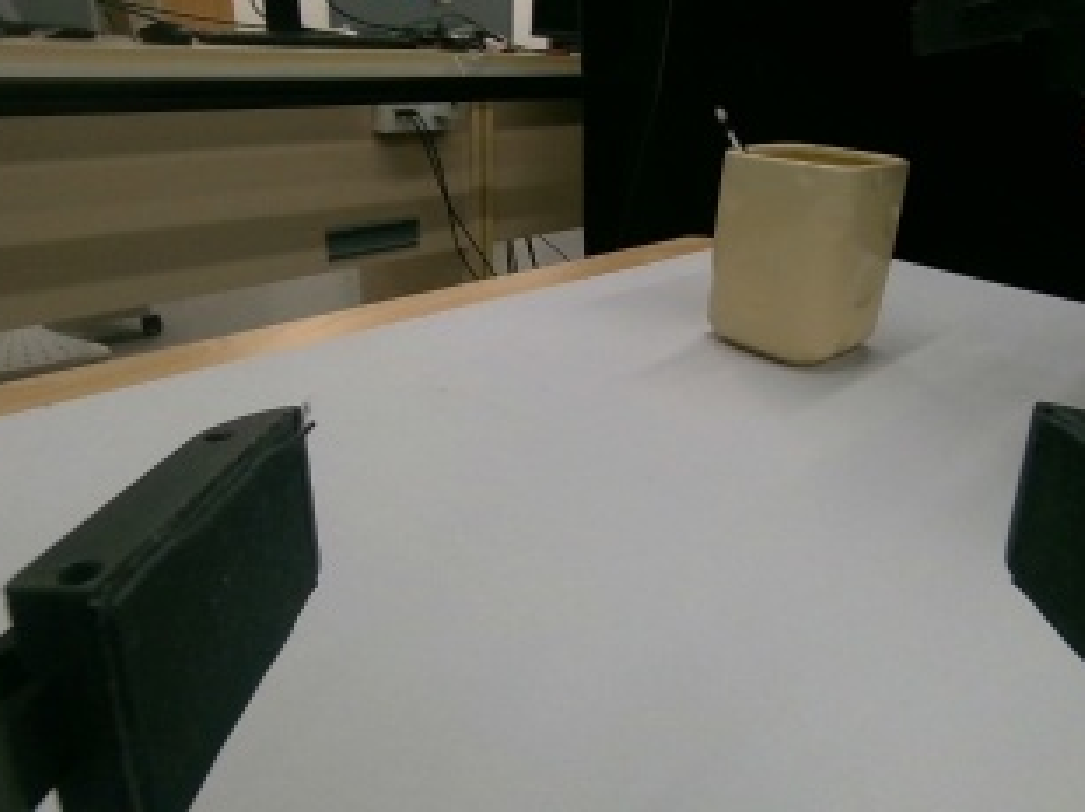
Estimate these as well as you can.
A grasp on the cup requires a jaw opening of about 0.097 m.
